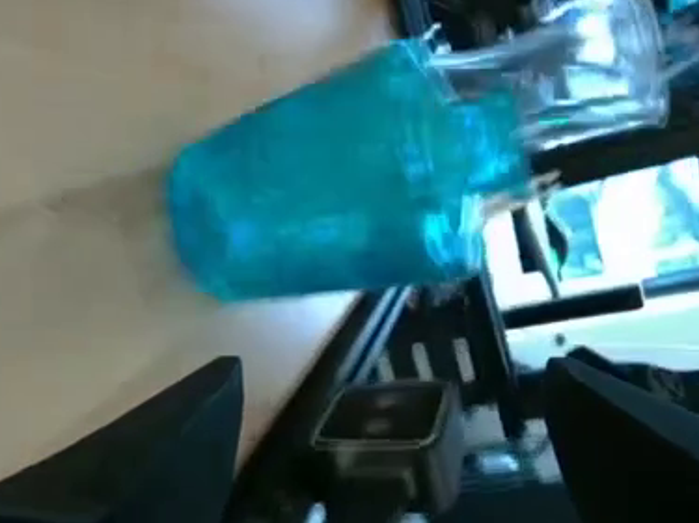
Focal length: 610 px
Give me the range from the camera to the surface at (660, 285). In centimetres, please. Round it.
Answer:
333 centimetres
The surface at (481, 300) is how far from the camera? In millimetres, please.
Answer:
634 millimetres
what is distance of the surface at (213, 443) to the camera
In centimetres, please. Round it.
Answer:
9 centimetres
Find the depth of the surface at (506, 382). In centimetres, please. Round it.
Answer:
65 centimetres
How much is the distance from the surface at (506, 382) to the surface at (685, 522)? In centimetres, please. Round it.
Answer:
61 centimetres
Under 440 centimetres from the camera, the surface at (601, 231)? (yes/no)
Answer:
yes
